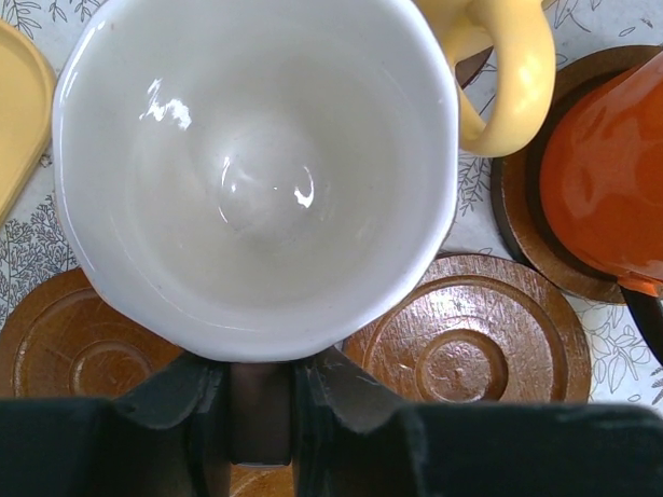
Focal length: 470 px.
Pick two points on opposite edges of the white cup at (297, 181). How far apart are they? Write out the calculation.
Real size ~ 7.9 cm
Endpoints: (56, 181), (455, 181)
Size in the image = 455 - 56 = 399 px
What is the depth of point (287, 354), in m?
0.09
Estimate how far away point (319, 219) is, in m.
0.11
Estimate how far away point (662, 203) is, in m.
0.13
